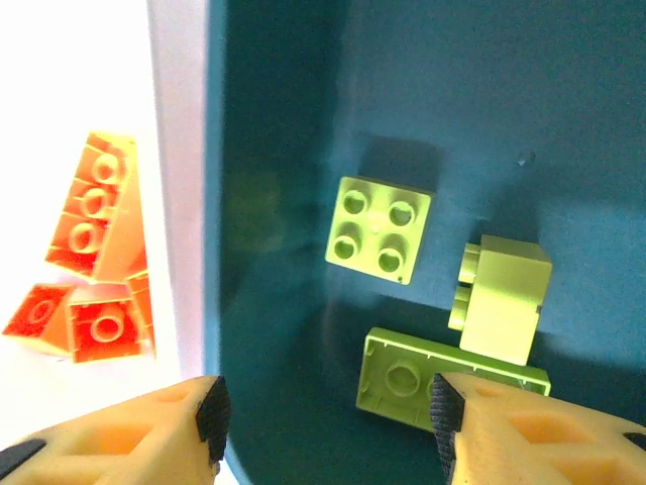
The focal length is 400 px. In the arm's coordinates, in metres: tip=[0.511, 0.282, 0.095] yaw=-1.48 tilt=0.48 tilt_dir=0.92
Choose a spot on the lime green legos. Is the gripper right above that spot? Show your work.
Lime green legos: pixel (379, 229)
Where the gripper would land: (391, 311)
Offset right in the image ≈ 0.000 m
Offset up in the image ≈ 0.034 m
Image right, in the arm's axes = (cos(yaw), sin(yaw)) = (cos(-1.48), sin(-1.48)) = (0.091, -0.996)
Image up, in the arm's axes = (-sin(yaw), cos(yaw)) = (0.996, 0.091)
Move = offset right × image right + offset up × image up = 0.000 × (0.091, -0.996) + 0.034 × (0.996, 0.091) = (0.034, 0.003) m
Target = tip + move = (0.511, 0.282) + (0.034, 0.003) = (0.545, 0.285) m
Distance to move = √(0.034² + 0.003²) = 0.034 m
Lined up (within 0.02 m)? 0.034 ≥ 0.02, so no
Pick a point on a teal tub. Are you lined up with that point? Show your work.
Teal tub: pixel (262, 121)
Where the gripper would land: (391, 311)
Offset right in the image ≈ -0.028 m
Offset up in the image ≈ 0.068 m
Image right, in the arm's axes = (cos(yaw), sin(yaw)) = (cos(-1.48), sin(-1.48)) = (0.091, -0.996)
Image up, in the arm's axes = (-sin(yaw), cos(yaw)) = (0.996, 0.091)
Move = offset right × image right + offset up × image up = -0.028 × (0.091, -0.996) + 0.068 × (0.996, 0.091) = (0.065, 0.034) m
Target = tip + move = (0.511, 0.282) + (0.065, 0.034) = (0.576, 0.316) m
Distance to move = √(0.065² + 0.034²) = 0.073 m
Lined up (within 0.02 m)? 0.073 ≥ 0.02, so no
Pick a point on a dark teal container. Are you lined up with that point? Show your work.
Dark teal container: pixel (293, 121)
Where the gripper would land: (391, 311)
Offset right in the image ≈ -0.026 m
Offset up in the image ≈ 0.071 m
Image right, in the arm's axes = (cos(yaw), sin(yaw)) = (cos(-1.48), sin(-1.48)) = (0.091, -0.996)
Image up, in the arm's axes = (-sin(yaw), cos(yaw)) = (0.996, 0.091)
Move = offset right × image right + offset up × image up = -0.026 × (0.091, -0.996) + 0.071 × (0.996, 0.091) = (0.068, 0.032) m
Target = tip + move = (0.511, 0.282) + (0.068, 0.032) = (0.579, 0.314) m
Distance to move = √(0.068² + 0.032²) = 0.075 m
Lined up (within 0.02 m)? 0.075 ≥ 0.02, so no
